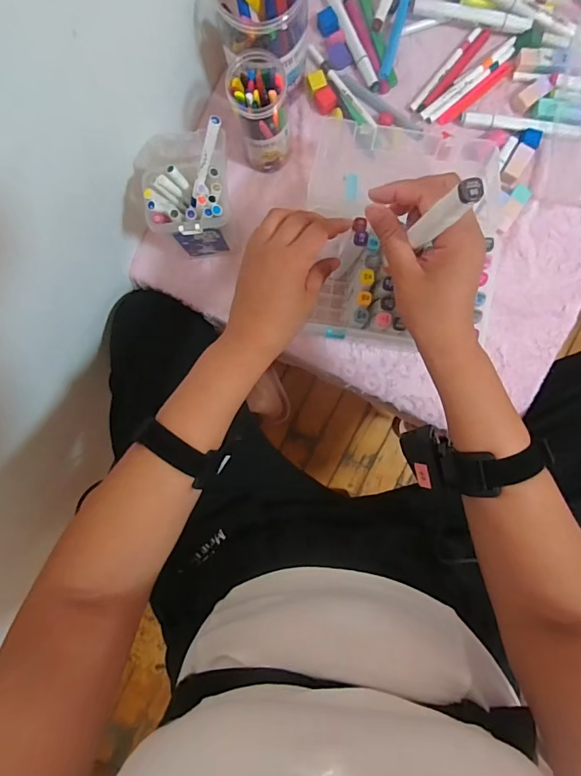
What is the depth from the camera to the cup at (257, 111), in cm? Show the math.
Edge pixels: (255, 50), (262, 172)
True size across the line of sight ≈ 13.9 cm
Size in pixels = √((262 − 255)² + (172 − 50)²) = 122 px
Focal length ≈ 430 px
Distance from the camera = focal length × true size ÷ size in pixels = 430 × 13.9 ÷ 122 = 49.0 cm
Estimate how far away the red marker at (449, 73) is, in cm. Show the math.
Edge pixels: (489, 29), (419, 112)
True size across the line of sight ≈ 13.6 cm
Size in pixels = √((489 − 419)² + (112 − 29)²) = 109 px
Distance from the camera = focal length × true size ÷ size in pixels = 430 × 13.6 ÷ 109 = 53.7 cm
